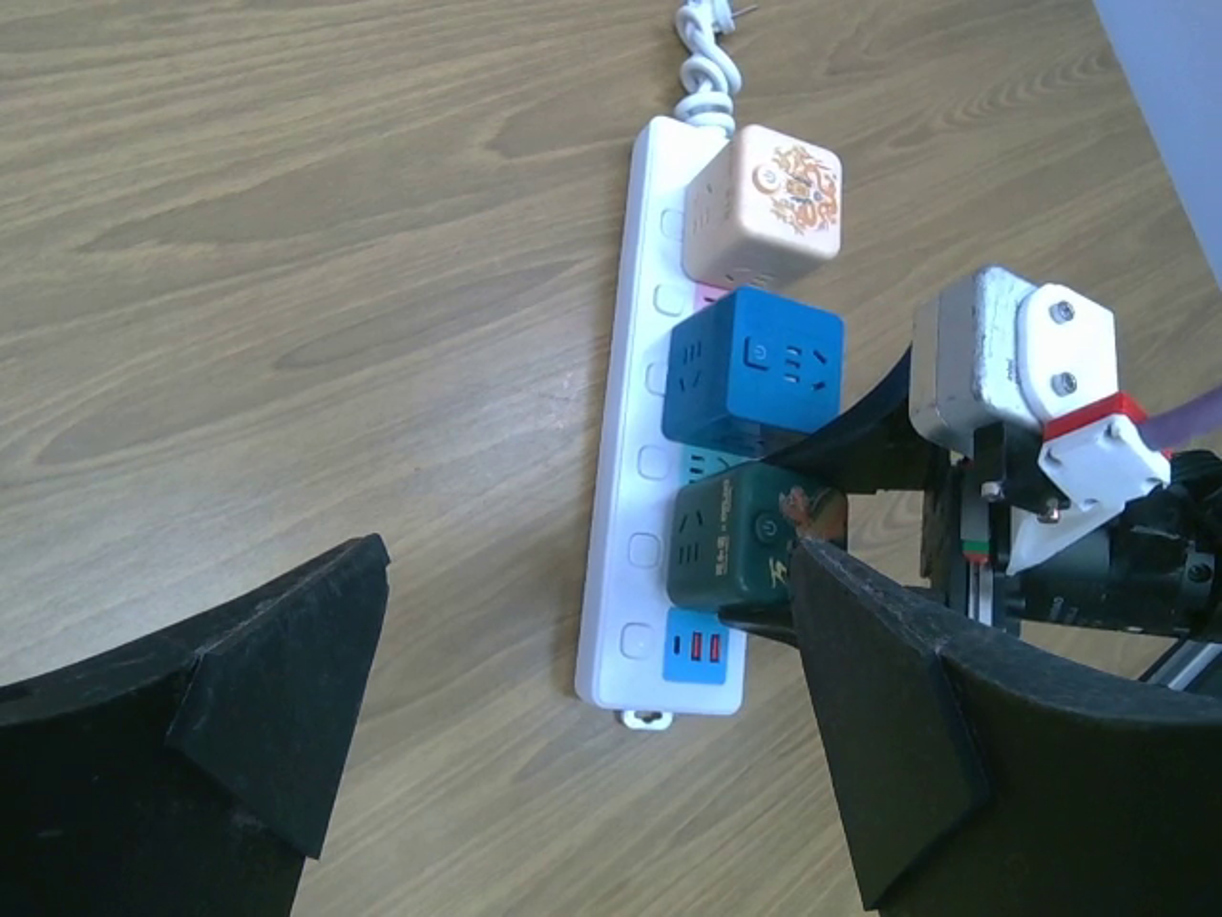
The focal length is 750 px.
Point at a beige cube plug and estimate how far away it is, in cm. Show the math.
Position in the image: (760, 211)
Edge pixels: (687, 205), (841, 211)
Apparent size = √((841 - 687)² + (211 - 205)²) = 154 px
Real size ≈ 7.2 cm
Distance from the camera = focal length × real size / apparent size = 750 × 7.2 / 154 = 35.1 cm
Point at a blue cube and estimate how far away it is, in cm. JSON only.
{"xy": [753, 373], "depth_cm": 31.3}
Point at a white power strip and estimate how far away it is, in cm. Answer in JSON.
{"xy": [631, 673], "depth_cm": 33.8}
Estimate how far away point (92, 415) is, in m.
0.299
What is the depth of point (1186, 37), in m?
0.591
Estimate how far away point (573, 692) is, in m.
0.357
